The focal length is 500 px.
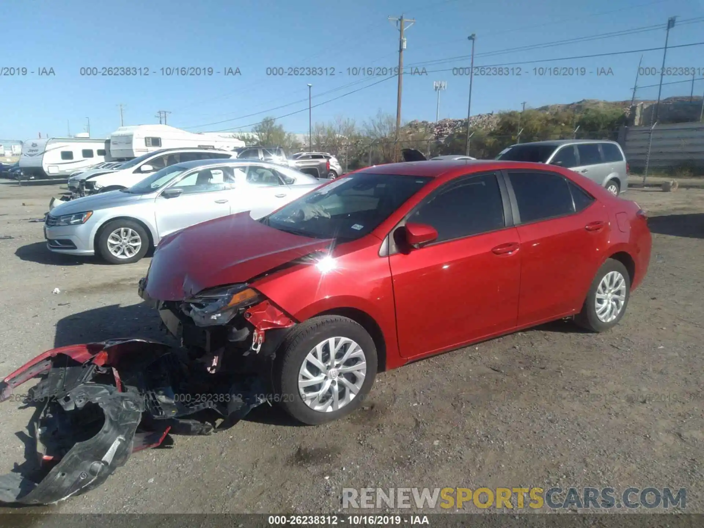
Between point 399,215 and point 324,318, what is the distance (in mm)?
986

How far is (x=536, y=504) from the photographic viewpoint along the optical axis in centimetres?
270

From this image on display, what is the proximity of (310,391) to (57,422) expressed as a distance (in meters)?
1.56

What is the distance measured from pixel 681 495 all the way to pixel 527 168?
275 cm

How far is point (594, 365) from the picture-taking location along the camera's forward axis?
14.0 ft

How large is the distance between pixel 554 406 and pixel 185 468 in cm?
255

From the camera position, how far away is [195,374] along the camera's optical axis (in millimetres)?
3488

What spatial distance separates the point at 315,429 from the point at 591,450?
1.76m

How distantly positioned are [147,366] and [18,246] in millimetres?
7274

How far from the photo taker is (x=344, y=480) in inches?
113

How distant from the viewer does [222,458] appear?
308cm

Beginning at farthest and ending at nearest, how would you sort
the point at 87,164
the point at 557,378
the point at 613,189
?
the point at 87,164
the point at 613,189
the point at 557,378

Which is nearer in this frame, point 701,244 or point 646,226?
point 646,226

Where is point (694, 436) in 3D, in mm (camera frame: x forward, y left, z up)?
(3264, -2234, -1127)

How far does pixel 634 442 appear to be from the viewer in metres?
3.22

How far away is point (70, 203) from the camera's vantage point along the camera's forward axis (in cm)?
790

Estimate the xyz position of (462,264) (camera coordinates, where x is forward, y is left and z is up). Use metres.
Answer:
(3.80, -0.84, 0.00)

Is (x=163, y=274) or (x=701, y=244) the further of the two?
(x=701, y=244)

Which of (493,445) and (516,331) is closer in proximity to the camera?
(493,445)

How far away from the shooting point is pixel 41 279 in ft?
22.4

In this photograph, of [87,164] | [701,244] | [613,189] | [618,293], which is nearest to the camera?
[618,293]

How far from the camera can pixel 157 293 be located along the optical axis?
3584 millimetres

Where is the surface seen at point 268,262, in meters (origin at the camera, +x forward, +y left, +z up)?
(3.38, 0.57, 0.01)
